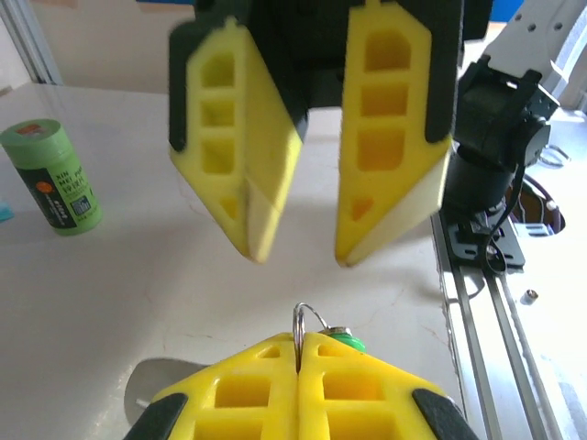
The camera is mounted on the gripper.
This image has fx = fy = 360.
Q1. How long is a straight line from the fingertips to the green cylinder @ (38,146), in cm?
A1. 32.1 centimetres

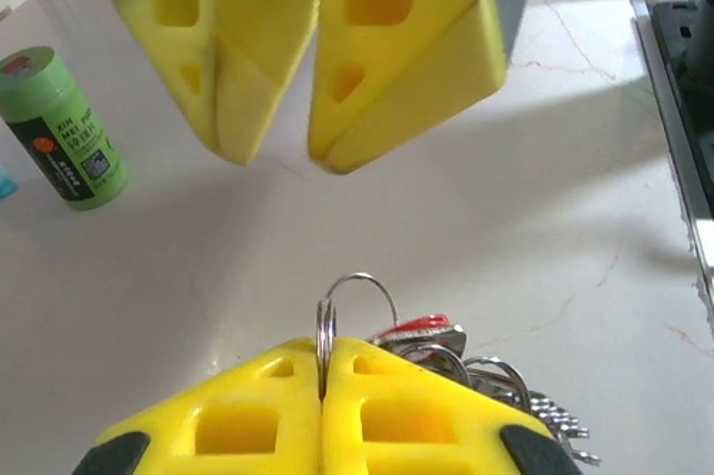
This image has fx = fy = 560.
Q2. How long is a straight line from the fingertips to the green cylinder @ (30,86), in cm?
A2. 30.6 centimetres

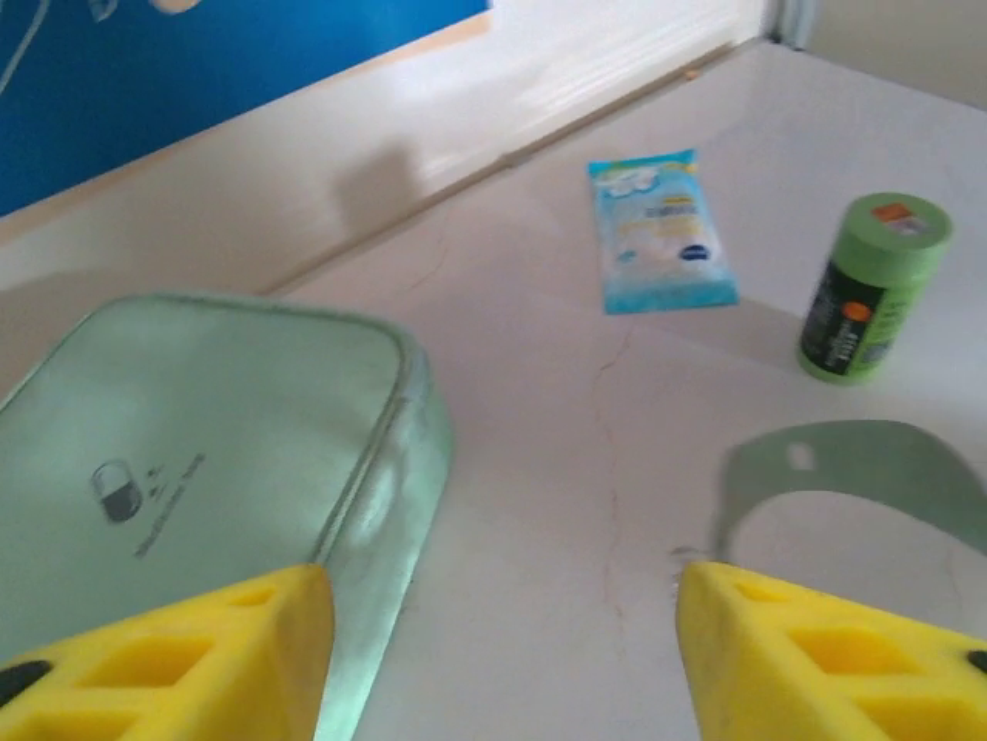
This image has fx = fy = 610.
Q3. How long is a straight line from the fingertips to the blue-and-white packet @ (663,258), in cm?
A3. 39.5 centimetres

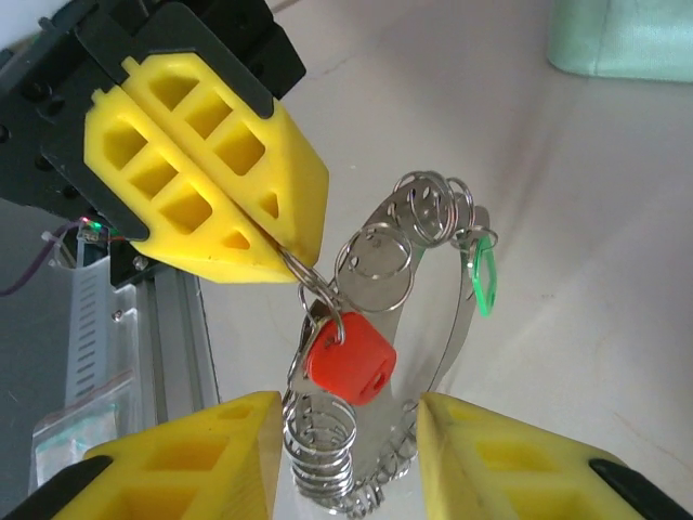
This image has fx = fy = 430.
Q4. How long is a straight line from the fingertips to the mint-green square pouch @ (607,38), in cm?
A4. 35.7 centimetres

